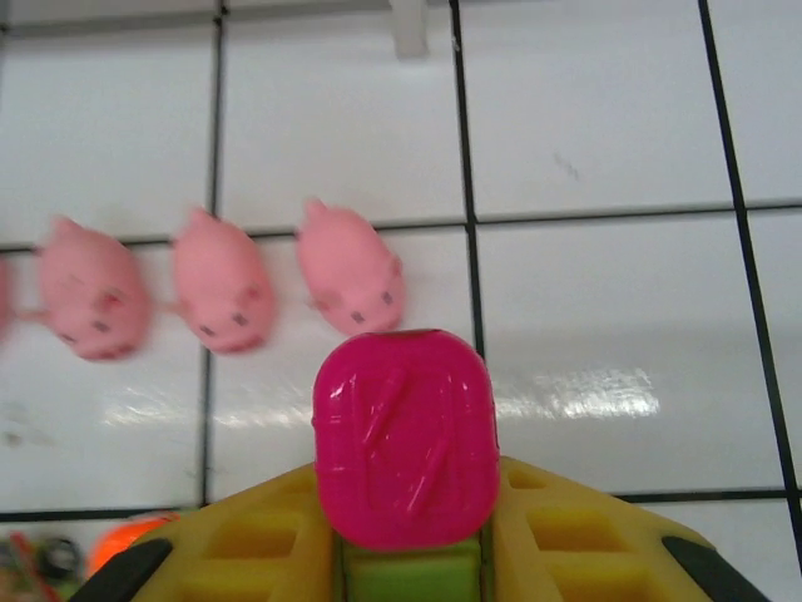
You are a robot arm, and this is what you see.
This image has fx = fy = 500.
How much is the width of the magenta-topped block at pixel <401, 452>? 0.024 metres
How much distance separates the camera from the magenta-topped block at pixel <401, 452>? 0.064 metres
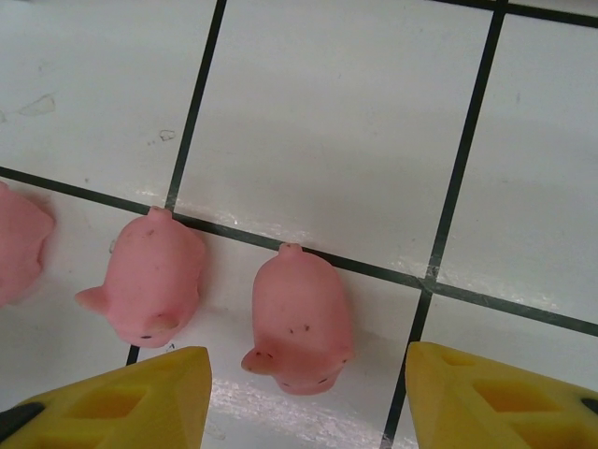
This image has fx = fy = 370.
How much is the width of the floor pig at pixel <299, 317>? 0.032 metres
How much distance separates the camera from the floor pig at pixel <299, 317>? 0.109 metres
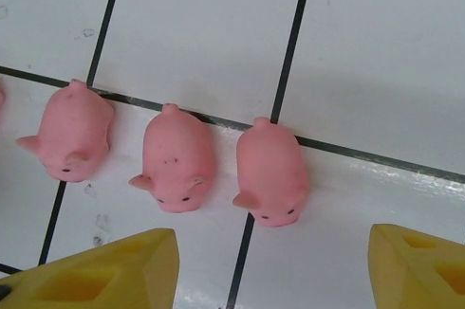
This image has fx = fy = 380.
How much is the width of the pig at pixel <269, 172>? 0.031 metres
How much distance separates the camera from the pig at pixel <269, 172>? 0.158 metres
